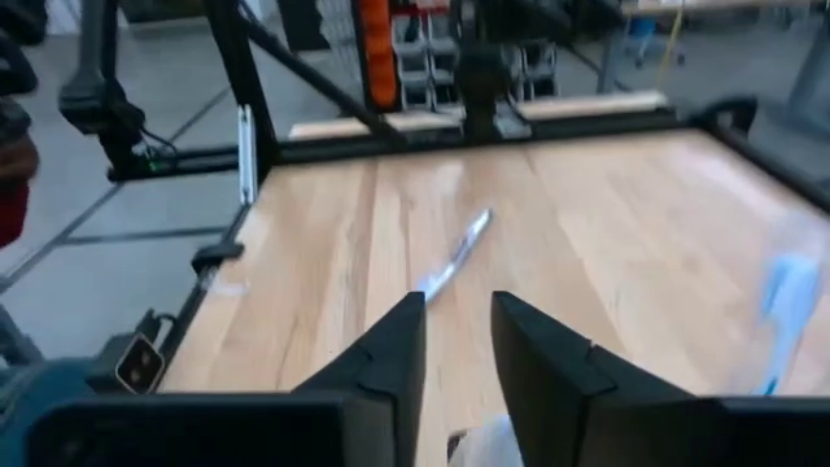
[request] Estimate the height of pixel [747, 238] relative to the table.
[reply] It's 0.000 m up.
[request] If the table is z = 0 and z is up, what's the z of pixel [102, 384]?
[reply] It's 0.041 m up.
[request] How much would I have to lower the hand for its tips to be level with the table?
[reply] The tips are 0.234 m up.
